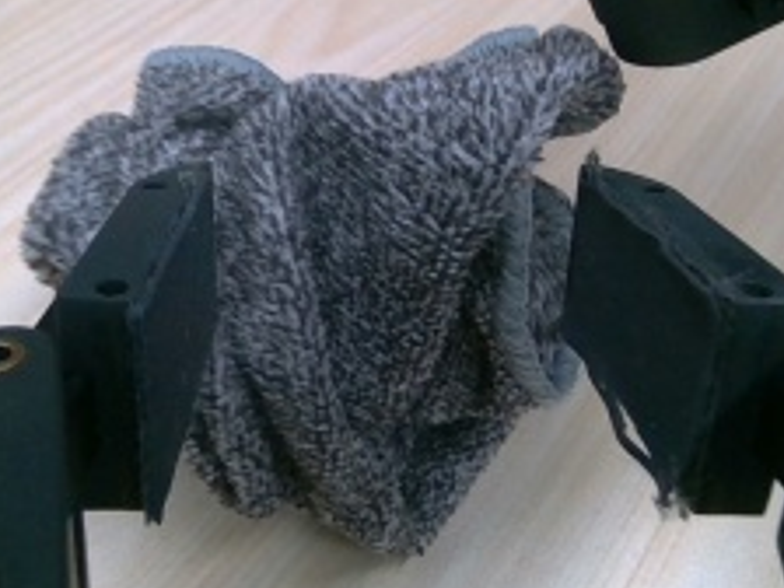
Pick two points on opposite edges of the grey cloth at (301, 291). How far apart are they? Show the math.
Physical size ≈ 8.3 cm
Edge pixels: (265, 513), (336, 78)
Apparent size = sqrt((336 - 265)^2 + (513 - 78)^2) = 441 px
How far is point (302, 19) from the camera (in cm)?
28.7
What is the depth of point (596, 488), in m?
0.181
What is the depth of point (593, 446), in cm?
18.7
